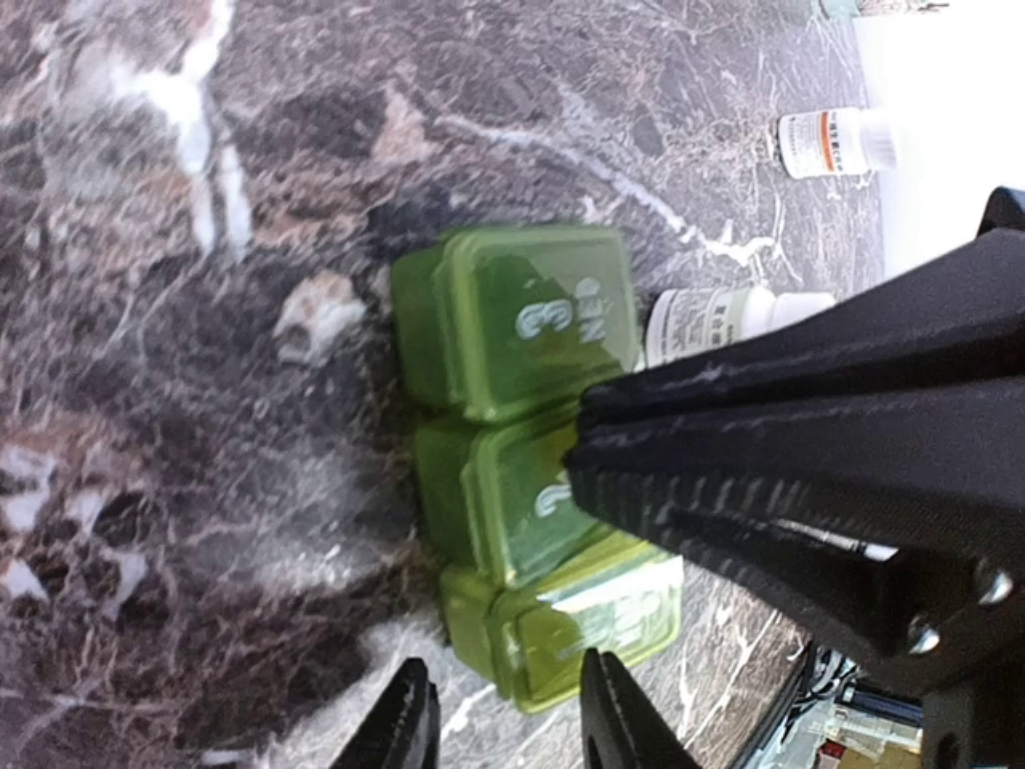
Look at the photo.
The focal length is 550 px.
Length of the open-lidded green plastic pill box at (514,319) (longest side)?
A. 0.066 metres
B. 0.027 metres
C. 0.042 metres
C.
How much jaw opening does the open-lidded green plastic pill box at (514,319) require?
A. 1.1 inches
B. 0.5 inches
A.
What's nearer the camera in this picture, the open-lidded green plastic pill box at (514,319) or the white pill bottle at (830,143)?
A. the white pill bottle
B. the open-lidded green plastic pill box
B.
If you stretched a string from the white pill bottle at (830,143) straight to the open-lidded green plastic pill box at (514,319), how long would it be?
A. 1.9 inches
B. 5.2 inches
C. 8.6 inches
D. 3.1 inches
C.
